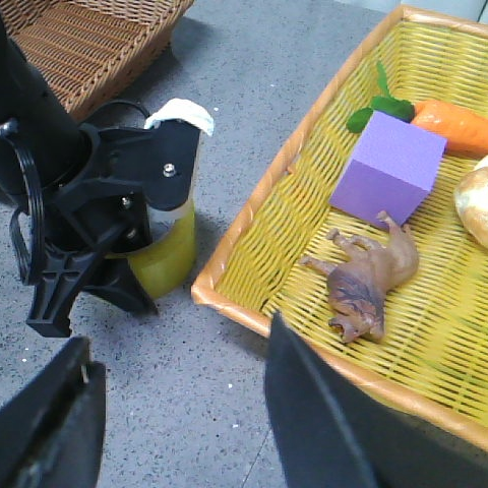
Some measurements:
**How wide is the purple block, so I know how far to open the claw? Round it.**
The purple block: about 6 cm.

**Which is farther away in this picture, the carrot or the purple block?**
The carrot is more distant.

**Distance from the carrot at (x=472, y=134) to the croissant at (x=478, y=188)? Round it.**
Just about 7 cm.

